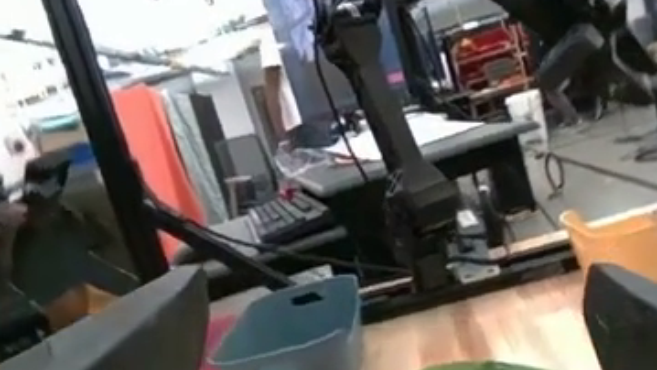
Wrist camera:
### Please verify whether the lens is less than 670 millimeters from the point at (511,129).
No.

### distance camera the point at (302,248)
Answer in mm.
~1093 millimeters.

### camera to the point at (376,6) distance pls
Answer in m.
~0.767 meters.

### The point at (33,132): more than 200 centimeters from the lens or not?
Yes.

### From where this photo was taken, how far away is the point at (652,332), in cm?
~8.5 centimeters.

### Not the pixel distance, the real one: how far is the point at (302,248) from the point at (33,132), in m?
~3.889 meters.

